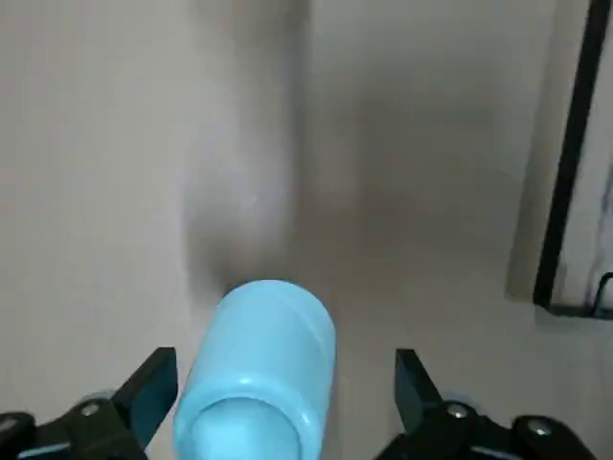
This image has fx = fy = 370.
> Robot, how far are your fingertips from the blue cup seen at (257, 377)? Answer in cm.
3.1
